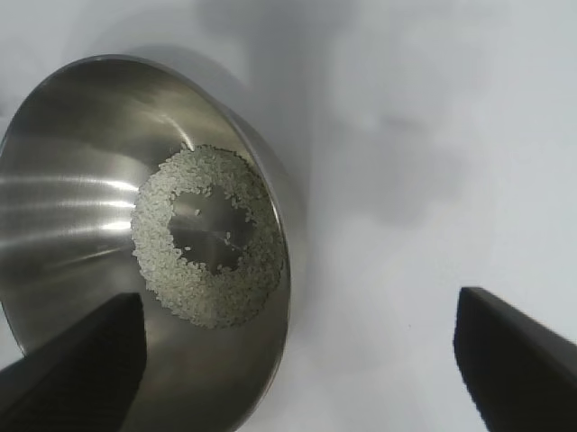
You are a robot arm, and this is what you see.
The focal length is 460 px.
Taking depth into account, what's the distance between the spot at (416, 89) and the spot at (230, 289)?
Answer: 6.4in
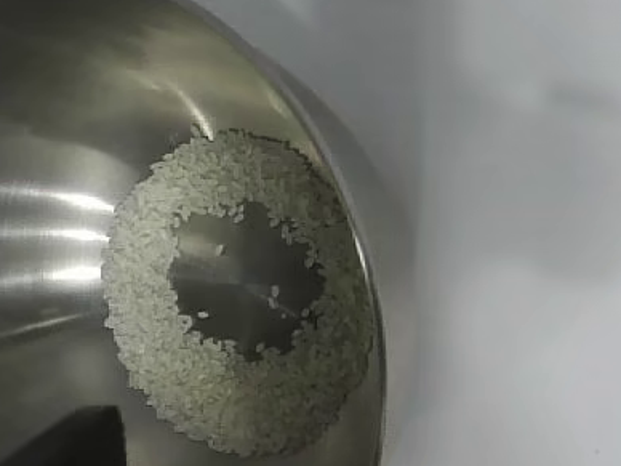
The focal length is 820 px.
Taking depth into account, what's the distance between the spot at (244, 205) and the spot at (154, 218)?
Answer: 1.5in
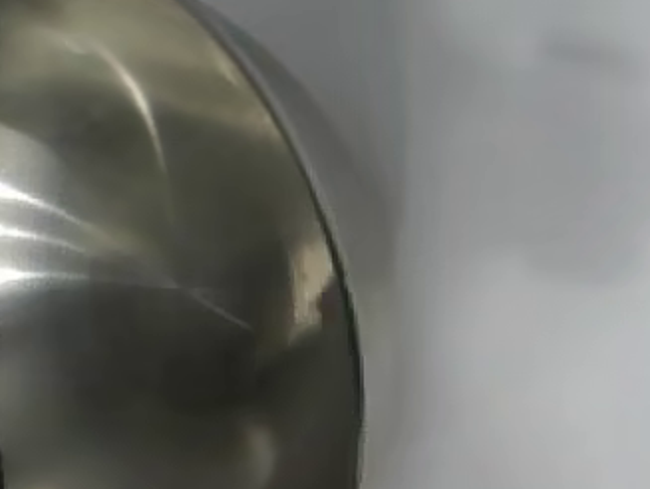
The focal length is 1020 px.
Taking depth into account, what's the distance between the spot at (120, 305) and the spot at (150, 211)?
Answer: 1.2in
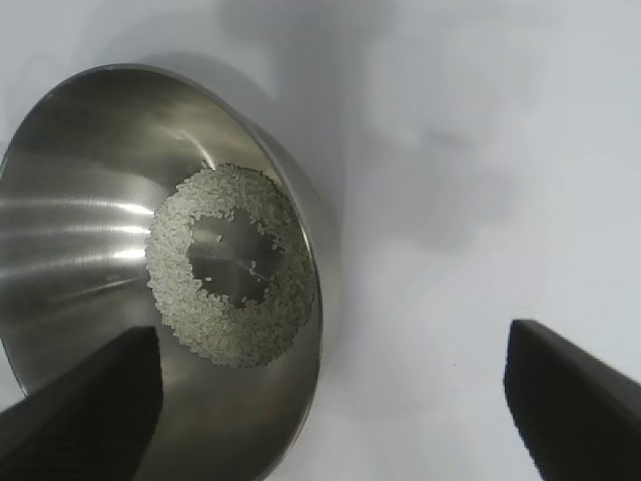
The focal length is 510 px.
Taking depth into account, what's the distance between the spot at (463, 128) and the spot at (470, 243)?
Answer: 2.2in
